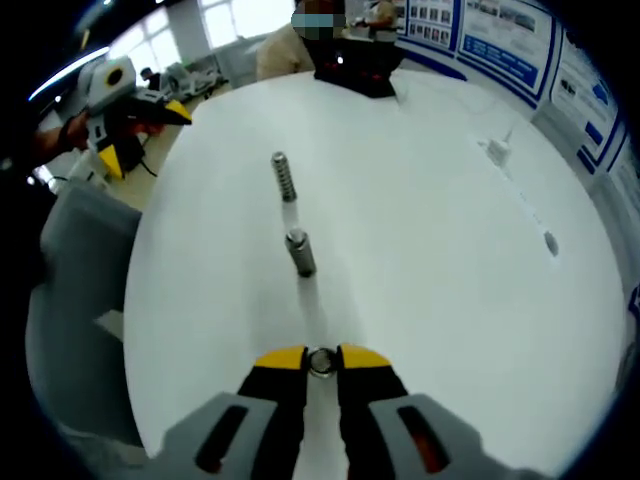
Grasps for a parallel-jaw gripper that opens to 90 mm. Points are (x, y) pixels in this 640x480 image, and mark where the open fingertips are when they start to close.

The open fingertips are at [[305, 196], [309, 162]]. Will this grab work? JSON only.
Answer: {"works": false, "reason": "slips"}

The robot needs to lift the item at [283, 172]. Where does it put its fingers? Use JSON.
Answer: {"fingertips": [[256, 178], [313, 183]]}

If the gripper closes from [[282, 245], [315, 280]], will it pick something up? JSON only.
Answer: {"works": true}

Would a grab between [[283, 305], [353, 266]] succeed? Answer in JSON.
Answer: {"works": false, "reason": "misses"}

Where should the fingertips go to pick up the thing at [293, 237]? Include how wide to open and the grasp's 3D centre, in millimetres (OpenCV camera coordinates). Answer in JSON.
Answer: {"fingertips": [[279, 266], [326, 249]], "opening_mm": 37, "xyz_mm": [-15, 8, 156]}

